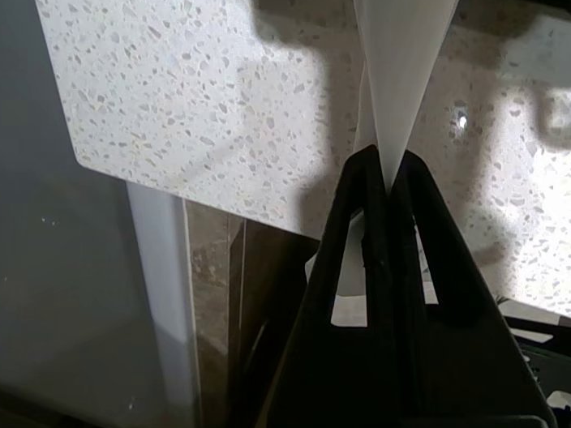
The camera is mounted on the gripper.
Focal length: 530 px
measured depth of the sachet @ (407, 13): 10.4 cm
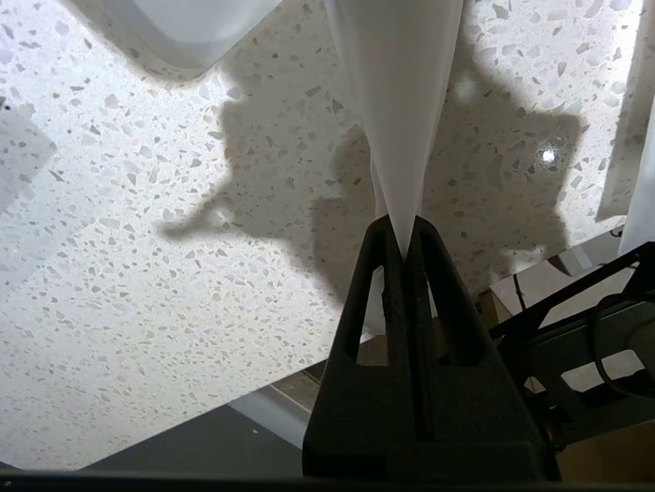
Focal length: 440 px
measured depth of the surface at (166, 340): 22.5 cm
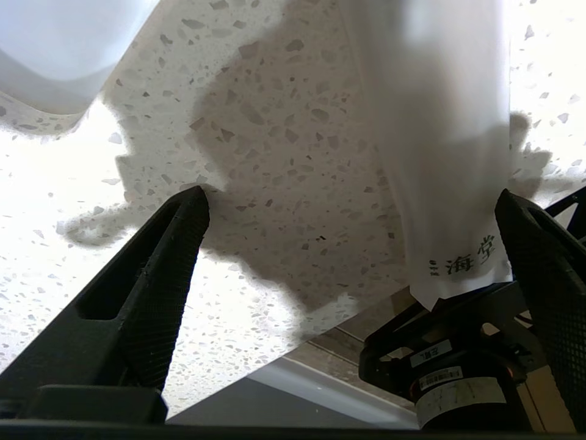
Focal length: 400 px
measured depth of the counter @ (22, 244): 14.6 cm
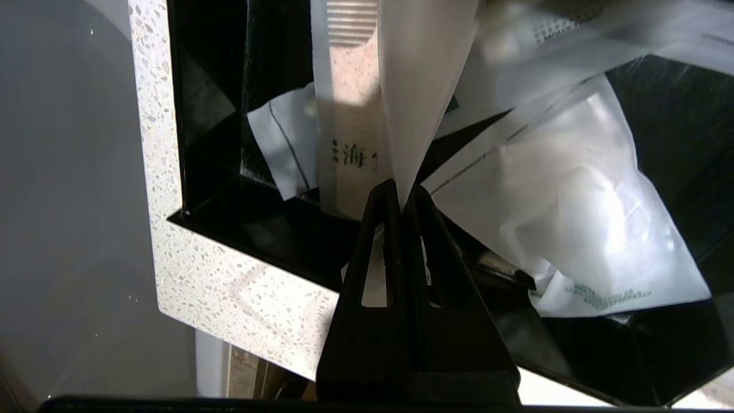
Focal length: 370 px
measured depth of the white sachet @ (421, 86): 11.2 cm
